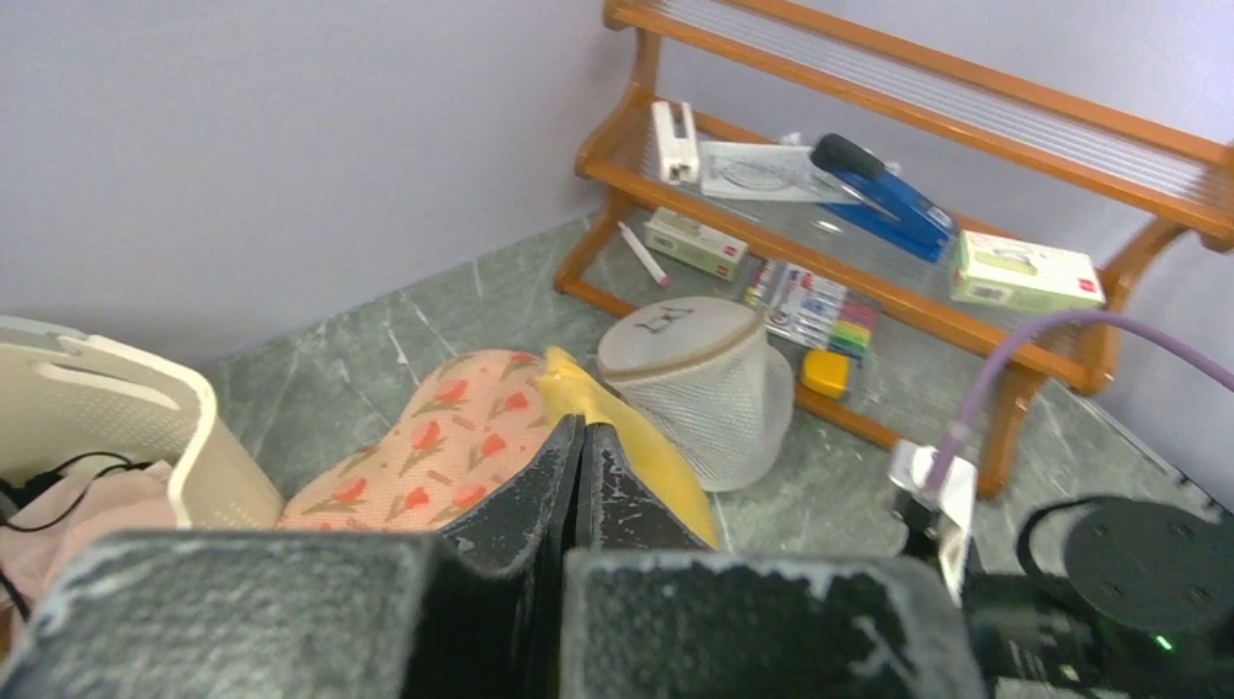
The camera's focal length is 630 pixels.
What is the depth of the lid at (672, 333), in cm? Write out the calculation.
True size: about 14.8 cm
Endpoints: (597, 354), (754, 311)
Size in the image = sqrt((754 - 597)^2 + (354 - 311)^2) = 163 px
Distance from the camera = focal length * true size / size in the image = 630 * 14.8 / 163 = 57.2 cm
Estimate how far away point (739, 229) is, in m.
0.571
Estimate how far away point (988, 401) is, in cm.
66.1
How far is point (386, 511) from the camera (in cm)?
51.9
